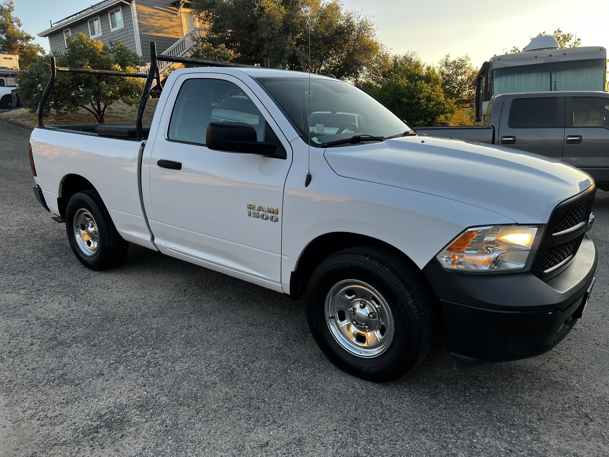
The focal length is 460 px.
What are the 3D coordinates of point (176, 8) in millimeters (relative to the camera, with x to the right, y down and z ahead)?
(-7304, -12554, 26281)

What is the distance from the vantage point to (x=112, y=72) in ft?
16.4

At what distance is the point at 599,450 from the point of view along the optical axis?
229 centimetres

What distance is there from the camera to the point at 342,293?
2.90m

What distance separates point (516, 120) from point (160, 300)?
633 cm

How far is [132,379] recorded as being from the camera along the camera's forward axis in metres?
2.91

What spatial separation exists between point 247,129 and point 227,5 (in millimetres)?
20228

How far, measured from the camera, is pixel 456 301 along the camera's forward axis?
238cm

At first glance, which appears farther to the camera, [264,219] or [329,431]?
[264,219]

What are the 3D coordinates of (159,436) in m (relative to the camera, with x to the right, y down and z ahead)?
(-0.76, 1.09, 2.42)

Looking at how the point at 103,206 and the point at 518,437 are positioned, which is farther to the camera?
the point at 103,206

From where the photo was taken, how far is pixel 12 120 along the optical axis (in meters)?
17.7

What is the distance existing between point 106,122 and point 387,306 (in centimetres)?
1680

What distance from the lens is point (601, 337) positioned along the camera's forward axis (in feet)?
11.1

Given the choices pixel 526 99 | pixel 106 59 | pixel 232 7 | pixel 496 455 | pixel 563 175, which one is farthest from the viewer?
pixel 232 7

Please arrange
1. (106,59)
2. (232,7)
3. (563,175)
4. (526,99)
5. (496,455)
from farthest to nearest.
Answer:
(232,7), (106,59), (526,99), (563,175), (496,455)

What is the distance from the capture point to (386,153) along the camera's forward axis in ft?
9.50

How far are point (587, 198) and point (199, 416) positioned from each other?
2.60m

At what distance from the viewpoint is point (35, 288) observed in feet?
14.1

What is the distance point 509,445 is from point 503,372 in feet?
2.32

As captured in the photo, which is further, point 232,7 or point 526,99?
point 232,7

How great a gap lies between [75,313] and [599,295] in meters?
4.51

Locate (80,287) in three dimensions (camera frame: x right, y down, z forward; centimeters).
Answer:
(-211, 55, 434)
